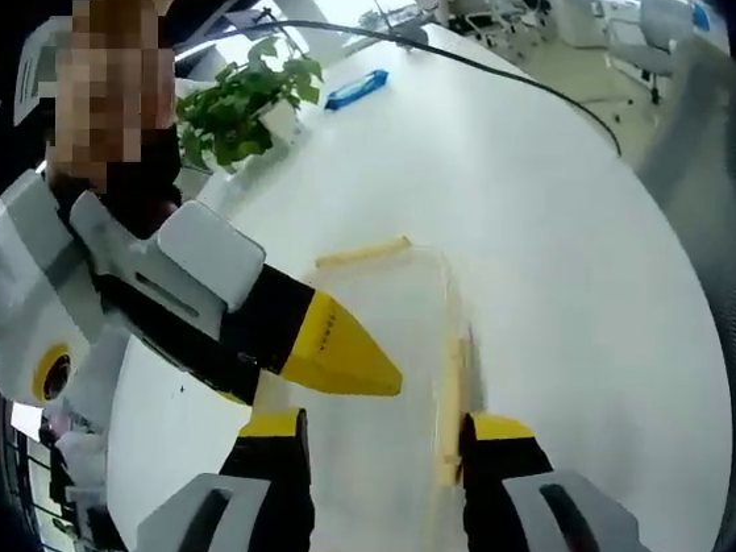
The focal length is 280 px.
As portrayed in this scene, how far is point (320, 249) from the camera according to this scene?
0.314m

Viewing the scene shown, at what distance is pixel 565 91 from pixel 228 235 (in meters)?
2.404

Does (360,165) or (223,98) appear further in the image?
(223,98)

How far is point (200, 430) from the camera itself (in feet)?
0.866

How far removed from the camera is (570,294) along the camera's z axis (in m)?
0.153

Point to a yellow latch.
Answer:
(362,250)

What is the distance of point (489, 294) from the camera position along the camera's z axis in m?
0.187

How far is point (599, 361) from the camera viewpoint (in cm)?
12.1

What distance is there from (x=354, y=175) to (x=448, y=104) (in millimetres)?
194

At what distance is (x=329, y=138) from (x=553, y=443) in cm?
57.2

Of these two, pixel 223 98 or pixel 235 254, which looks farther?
pixel 223 98

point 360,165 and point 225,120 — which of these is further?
point 225,120

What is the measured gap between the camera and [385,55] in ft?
2.760

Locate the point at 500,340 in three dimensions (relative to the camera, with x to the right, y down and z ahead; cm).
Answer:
(8.7, 4.2, 16.5)

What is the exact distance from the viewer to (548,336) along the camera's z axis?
0.489ft

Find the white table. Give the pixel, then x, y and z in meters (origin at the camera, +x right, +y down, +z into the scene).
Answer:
(544,231), at (0.139, -0.036, 0.187)

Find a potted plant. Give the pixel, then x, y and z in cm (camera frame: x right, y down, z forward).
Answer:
(248, 99), at (-25.6, -37.0, 46.2)

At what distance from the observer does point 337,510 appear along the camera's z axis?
0.484ft

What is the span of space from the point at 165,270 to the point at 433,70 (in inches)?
26.40

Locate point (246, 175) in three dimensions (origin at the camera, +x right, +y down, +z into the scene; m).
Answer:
(-0.339, -0.279, 0.692)

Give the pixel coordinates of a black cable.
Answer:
(520,78)

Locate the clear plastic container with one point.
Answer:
[379, 474]
